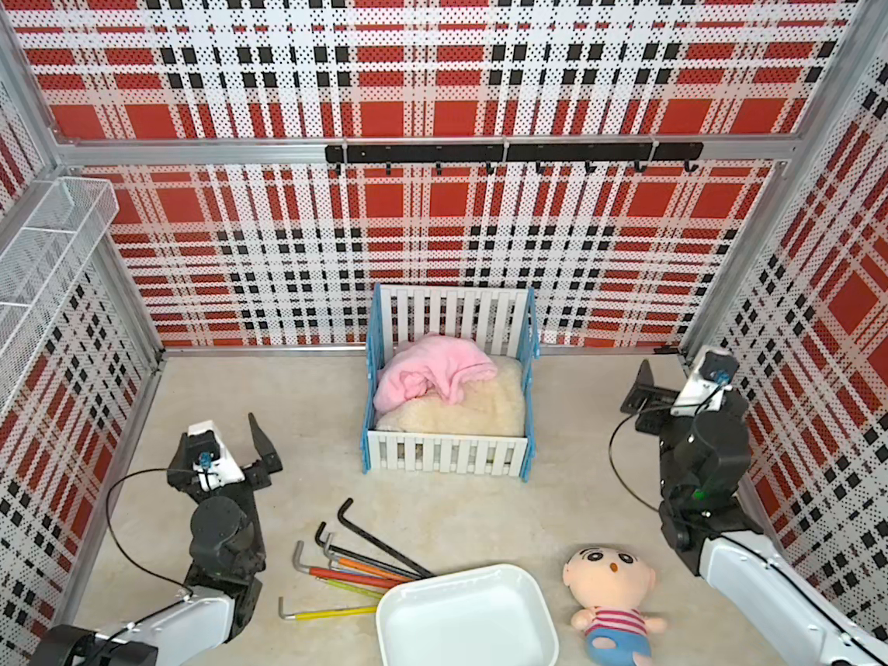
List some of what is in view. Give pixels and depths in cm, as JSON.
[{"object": "red hex key", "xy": [299, 546], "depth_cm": 94.2}, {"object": "orange hex key", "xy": [325, 549], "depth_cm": 93.2}, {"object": "small black hex key", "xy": [321, 528], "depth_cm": 96.7}, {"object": "blue white toy crib", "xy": [449, 367], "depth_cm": 98.8}, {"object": "pink cloth", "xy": [439, 367], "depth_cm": 98.6}, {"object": "white plastic storage box", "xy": [476, 629], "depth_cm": 85.5}]
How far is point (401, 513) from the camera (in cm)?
98.1
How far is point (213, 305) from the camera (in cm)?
120.7
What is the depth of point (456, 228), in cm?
106.8
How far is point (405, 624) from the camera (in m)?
0.869
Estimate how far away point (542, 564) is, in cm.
94.5
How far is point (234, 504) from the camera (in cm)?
64.7
